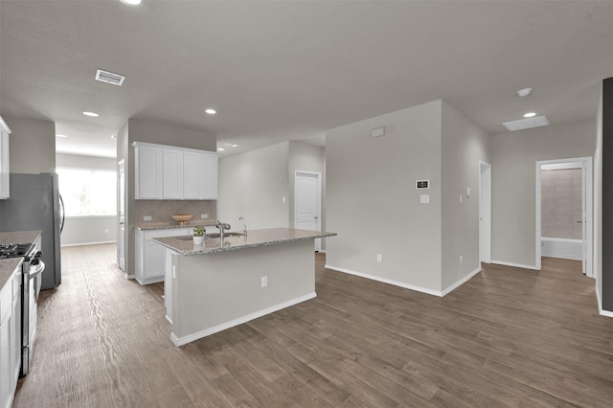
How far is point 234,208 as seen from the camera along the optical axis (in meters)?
8.44

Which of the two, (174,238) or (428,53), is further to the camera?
(174,238)

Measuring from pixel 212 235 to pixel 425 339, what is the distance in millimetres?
2690

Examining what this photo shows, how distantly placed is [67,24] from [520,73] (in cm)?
423

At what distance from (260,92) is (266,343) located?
2.89 meters

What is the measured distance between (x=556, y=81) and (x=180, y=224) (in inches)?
228

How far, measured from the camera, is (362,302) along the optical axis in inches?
145

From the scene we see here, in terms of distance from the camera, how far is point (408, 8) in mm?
2033

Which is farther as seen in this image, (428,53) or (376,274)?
(376,274)

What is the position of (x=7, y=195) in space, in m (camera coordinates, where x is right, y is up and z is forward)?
(-3.87, 0.11, 3.67)

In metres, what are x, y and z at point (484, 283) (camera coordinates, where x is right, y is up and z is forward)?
(2.85, -1.27, 4.54)

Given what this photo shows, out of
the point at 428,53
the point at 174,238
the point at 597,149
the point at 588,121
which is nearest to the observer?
the point at 428,53

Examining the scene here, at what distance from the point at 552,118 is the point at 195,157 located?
621cm

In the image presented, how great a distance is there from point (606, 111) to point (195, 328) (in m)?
5.04

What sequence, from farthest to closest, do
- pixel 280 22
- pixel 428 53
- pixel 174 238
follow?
pixel 174 238 → pixel 428 53 → pixel 280 22

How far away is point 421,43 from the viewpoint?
2490 mm

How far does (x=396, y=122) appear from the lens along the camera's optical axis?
4.37 m

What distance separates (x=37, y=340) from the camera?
2.72 metres

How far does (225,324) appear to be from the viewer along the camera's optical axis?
9.74 ft

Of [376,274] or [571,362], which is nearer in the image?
[571,362]

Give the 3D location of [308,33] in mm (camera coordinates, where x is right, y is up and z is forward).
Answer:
(20, 1404, 2330)

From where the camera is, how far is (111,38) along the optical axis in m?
2.38

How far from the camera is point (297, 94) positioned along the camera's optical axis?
3676 millimetres
